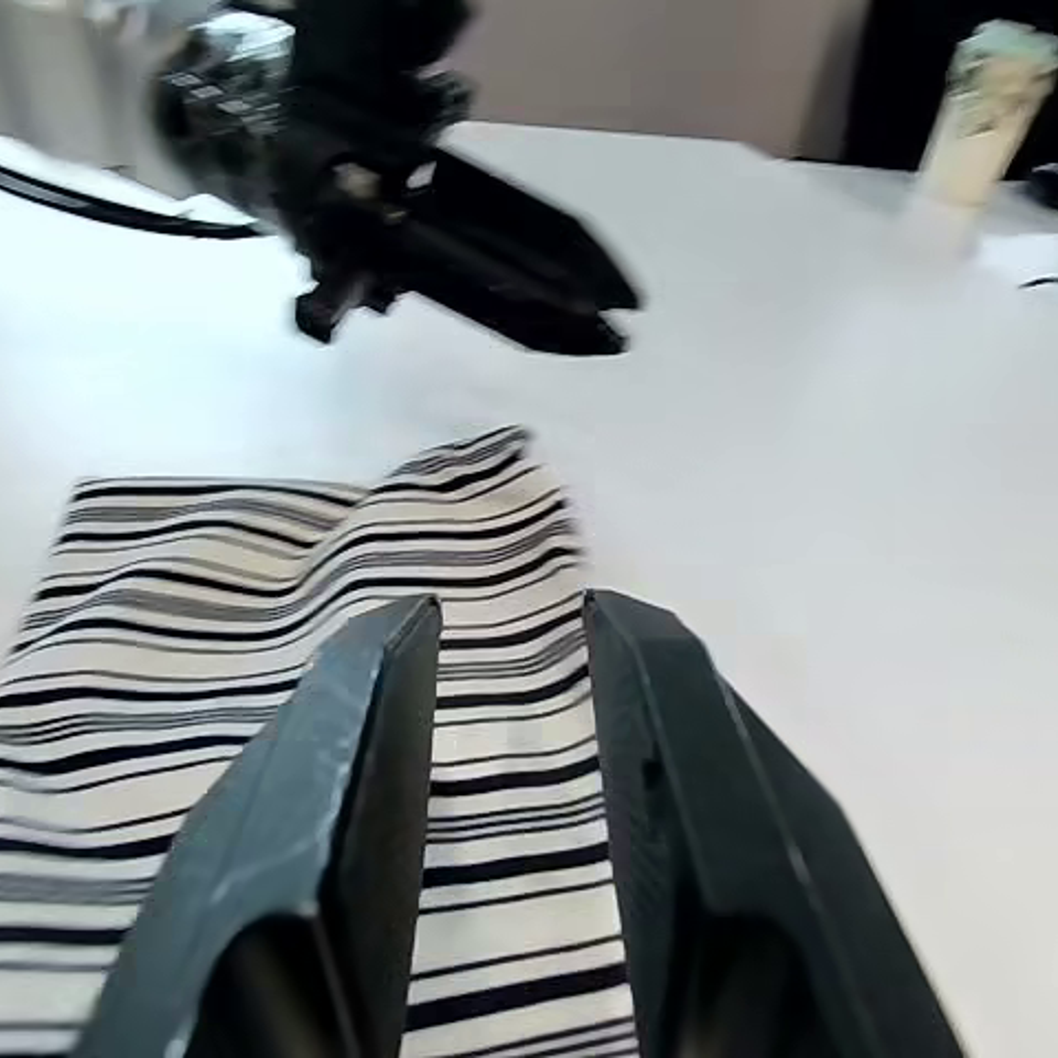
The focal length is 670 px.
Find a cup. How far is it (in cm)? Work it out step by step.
Position in the image: (981, 100)
Edge pixels: (946, 91), (1026, 134)
Apparent size = sqrt((1026 - 946)**2 + (134 - 91)**2) = 91 px
True size ~ 9.1 cm
Depth = focal length * true size / apparent size = 670 * 9.1 / 91 = 67.0 cm
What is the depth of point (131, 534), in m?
0.225
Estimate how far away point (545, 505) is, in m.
0.254
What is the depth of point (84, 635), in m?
0.193
